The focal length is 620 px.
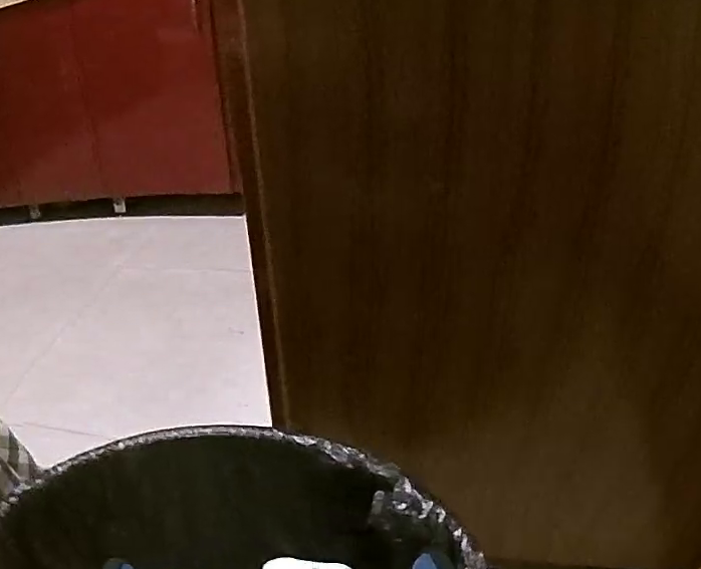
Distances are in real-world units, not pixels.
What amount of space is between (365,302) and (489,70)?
0.226m

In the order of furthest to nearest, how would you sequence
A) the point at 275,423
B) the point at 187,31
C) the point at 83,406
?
1. the point at 187,31
2. the point at 83,406
3. the point at 275,423

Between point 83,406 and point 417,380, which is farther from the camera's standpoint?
point 83,406

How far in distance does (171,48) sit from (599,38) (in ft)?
4.440

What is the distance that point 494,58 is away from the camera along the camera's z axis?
413 mm

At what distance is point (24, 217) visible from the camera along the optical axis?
1.888 meters

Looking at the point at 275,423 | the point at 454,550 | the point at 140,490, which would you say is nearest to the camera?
the point at 454,550

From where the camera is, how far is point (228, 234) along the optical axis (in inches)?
65.72

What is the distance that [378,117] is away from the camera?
0.451 meters

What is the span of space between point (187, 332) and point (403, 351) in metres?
0.824

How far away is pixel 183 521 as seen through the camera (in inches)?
10.02

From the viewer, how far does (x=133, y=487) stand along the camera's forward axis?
0.810 ft

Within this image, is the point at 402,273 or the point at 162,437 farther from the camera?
the point at 402,273

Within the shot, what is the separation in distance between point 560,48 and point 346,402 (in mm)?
383

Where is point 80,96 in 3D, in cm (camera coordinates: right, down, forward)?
(-73.3, -56.7, 158.7)

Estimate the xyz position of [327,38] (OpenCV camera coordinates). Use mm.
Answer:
(-12, -180, 425)

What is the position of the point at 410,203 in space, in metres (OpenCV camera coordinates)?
(0.047, -0.065, 0.482)

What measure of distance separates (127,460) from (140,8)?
4.958 ft

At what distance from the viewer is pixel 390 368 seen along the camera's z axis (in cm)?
57.0

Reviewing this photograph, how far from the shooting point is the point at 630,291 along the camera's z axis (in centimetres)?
48.5

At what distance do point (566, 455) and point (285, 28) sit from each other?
18.64 inches

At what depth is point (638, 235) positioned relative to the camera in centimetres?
45.9

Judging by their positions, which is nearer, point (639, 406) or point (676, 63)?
point (676, 63)
